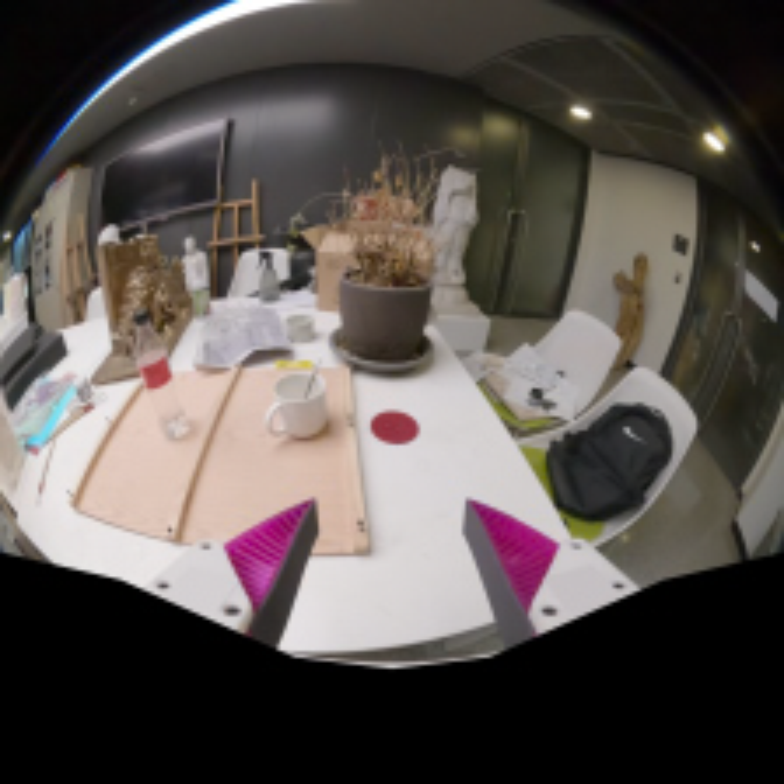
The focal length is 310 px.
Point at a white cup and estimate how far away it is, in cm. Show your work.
Location: (302, 418)
Edge pixels: (274, 404), (323, 404)
Apparent span = 323 - 274 = 49 px
Real span ≈ 7.9 cm
Distance = focal length · real span / apparent span = 310 · 7.9 / 49 = 50.0 cm
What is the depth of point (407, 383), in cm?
69.6
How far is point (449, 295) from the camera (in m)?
2.33
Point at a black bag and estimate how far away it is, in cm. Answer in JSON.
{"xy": [600, 470], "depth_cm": 73.8}
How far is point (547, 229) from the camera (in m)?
2.88
